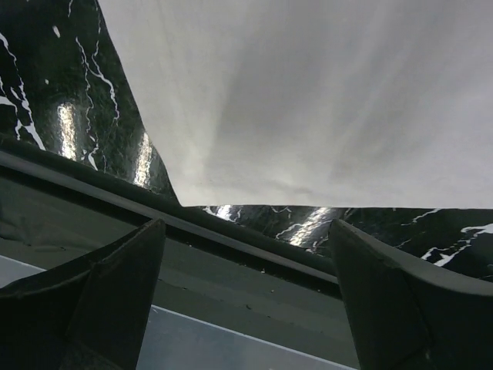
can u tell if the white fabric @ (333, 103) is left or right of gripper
right
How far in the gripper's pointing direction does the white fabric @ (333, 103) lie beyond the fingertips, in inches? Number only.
1.5
